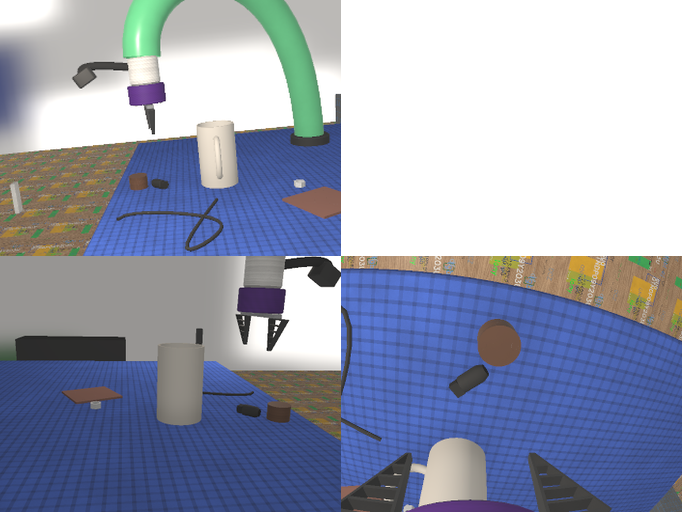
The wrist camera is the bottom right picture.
Q1. Distance of the cylinder at 498,343 from the lens?
A1. 187 mm

Q2. What's farther from the viewpoint: the point at 382,381 or the point at 396,264?
A2. The point at 396,264

Q3. How far is the point at 626,414 away from the plug at 468,379?
A3. 194 mm

Q4. Range to the plug at 468,379?
A4. 206 mm

Q5. Could you estimate how far the point at 626,414 is from the camera?
A5. 273 mm

